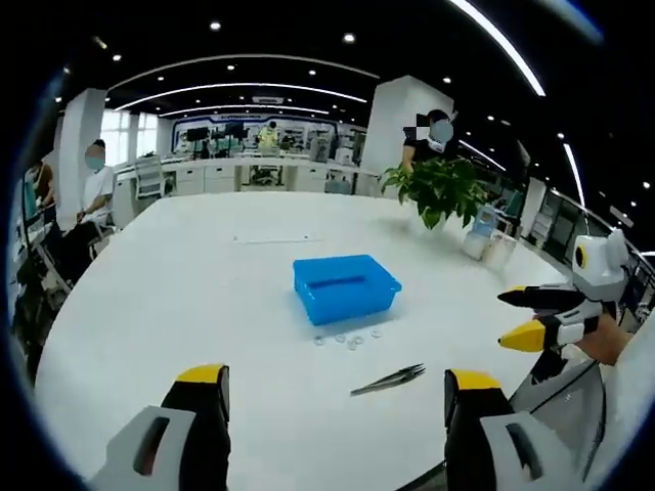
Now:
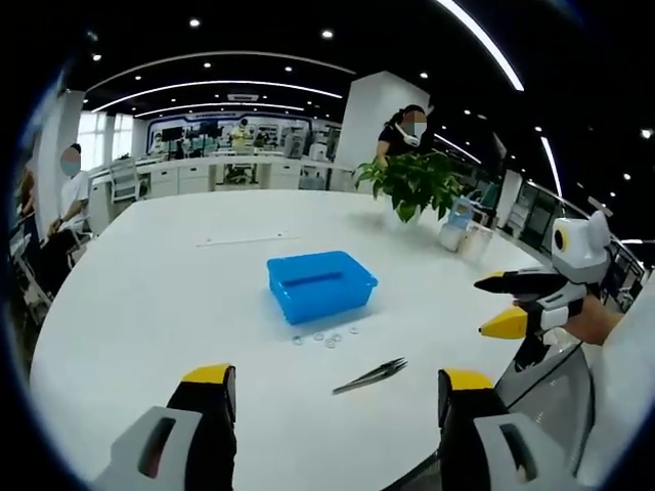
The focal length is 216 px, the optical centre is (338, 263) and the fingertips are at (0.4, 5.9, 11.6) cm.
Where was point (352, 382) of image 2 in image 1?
[370, 385]
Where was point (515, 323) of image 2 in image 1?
[533, 336]
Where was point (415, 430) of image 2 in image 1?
[428, 435]
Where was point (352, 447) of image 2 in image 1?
[365, 449]
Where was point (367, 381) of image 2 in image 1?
[385, 384]
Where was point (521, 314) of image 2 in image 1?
[539, 327]
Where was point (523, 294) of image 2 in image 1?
[543, 309]
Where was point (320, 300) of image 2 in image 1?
[344, 302]
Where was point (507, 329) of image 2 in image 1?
[525, 342]
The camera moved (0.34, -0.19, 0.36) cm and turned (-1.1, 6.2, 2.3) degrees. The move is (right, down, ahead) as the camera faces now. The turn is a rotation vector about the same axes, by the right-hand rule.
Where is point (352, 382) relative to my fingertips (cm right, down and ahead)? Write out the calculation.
In image 1: (370, 385)
Lens distortion: too large to triangulate
Depth ~ 25.9 cm
Right of the camera ~ 1.9 cm
Down from the camera ~ 16.1 cm
Offset = (right, down, depth) - fingertips = (1.9, 16.1, 25.9) - (0.4, 5.9, 11.6) = (1.5, 10.2, 14.3) cm
Between the fingers? no
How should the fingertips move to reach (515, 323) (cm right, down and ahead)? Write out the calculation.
In image 1: (533, 336)
Lens distortion: too large to triangulate
Depth ~ 14.7 cm
Right of the camera ~ 16.7 cm
Down from the camera ~ 5.7 cm
Offset = (right, down, depth) - fingertips = (16.7, 5.7, 14.7) - (0.4, 5.9, 11.6) = (16.3, -0.2, 3.1) cm
Between the fingers? no
